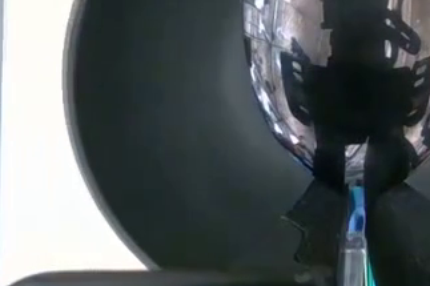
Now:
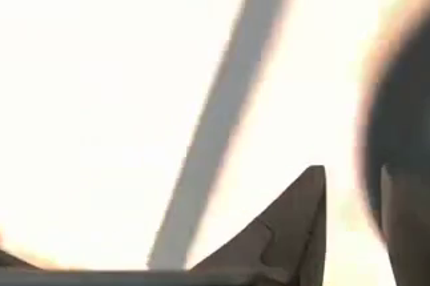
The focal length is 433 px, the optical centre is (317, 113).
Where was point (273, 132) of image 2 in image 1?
[49, 123]
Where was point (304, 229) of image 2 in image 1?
on the gripper
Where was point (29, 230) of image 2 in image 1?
out of view
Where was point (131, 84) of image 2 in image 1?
out of view
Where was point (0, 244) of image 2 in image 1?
out of view
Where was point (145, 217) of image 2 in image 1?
out of view
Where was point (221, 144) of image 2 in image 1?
out of view
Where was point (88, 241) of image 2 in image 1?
out of view
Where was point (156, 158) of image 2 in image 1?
out of view
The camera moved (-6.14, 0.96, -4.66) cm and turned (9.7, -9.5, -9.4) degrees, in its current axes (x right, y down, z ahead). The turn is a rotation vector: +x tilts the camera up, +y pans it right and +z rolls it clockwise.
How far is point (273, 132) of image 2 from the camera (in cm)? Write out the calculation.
Match in image 1: (49, 123)
Lens distortion: small
Corrected for the turn = (49, 123) rotated by (-9.7, 9.5, 9.4) degrees = (134, 158)
Parallax in x = 134 - 273 = -139 px
Pixels from centre = 134 - 317 = -183 px
Depth = (focal length · move right - pixels from centre · move ahead) / parallax = (433 · (-6.14) - (-183) · (-4.66)) / (-139) = (-2658.62 - 852.78) / (-139) = -3511.4 / (-139) = 25.3 cm
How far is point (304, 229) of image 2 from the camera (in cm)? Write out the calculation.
Match in image 1: it moves with the camera, so can't triangulate
Estimated depth ≈ 7.0 cm
